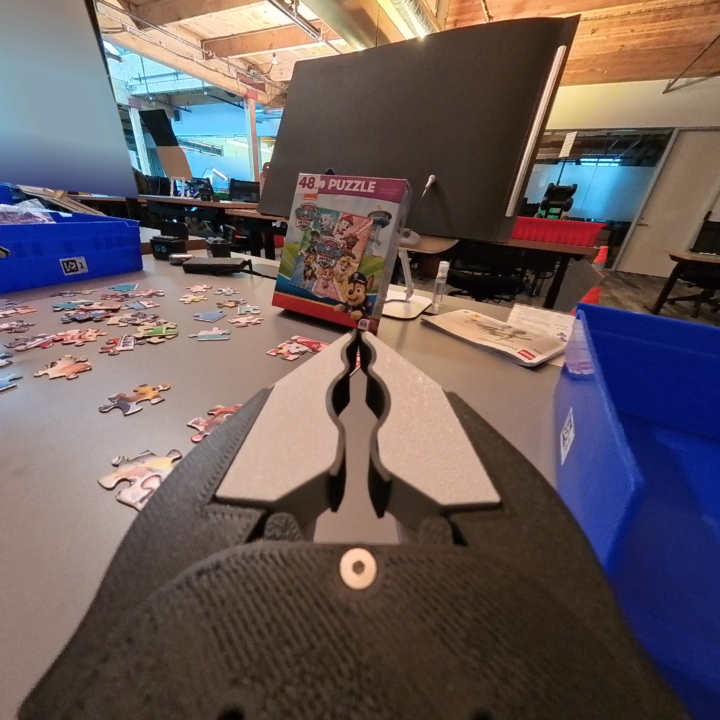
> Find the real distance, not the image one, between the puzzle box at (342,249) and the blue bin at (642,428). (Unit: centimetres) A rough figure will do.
41
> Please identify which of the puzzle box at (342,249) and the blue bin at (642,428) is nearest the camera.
blue bin
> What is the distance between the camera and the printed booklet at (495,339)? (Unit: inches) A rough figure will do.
18
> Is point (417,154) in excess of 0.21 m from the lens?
yes
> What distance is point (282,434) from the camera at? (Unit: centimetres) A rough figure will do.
8
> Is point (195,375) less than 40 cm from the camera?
yes
